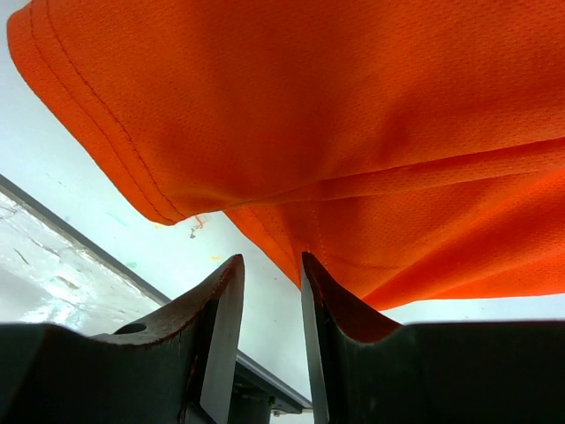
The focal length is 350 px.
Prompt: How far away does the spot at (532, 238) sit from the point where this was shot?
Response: 0.14 metres

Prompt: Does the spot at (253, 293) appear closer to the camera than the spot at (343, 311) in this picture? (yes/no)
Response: no

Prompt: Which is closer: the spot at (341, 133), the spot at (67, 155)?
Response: the spot at (341, 133)

